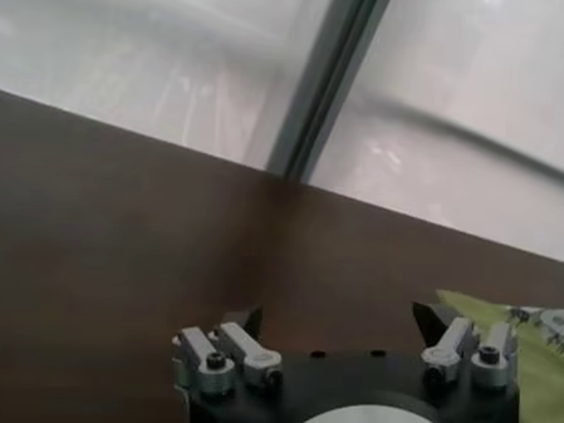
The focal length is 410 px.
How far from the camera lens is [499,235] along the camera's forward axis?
96.9 cm

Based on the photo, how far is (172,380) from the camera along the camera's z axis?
1.057 feet

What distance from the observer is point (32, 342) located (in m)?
0.31

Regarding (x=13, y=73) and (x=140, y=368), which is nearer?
(x=140, y=368)

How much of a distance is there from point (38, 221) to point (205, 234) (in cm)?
15.8

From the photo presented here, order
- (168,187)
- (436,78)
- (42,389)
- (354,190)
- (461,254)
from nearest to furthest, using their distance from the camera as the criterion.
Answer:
(42,389) < (168,187) < (461,254) < (436,78) < (354,190)

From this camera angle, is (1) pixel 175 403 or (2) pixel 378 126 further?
(2) pixel 378 126

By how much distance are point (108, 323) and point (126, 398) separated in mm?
68

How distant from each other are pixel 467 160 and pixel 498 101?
13.6cm

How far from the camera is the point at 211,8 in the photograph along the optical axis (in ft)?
2.28

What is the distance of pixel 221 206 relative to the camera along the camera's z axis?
1.744 ft

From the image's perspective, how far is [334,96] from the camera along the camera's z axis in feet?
2.58

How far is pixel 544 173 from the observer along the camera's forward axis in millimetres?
884

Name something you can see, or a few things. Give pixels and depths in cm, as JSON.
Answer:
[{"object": "T-shirt", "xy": [550, 373], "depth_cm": 45.7}]

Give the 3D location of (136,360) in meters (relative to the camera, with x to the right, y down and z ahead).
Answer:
(-0.110, 0.114, 0.327)

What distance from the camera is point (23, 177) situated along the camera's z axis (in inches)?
17.89

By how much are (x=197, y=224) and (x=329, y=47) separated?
0.45 metres

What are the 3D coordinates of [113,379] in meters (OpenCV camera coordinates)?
(-0.120, 0.121, 0.308)
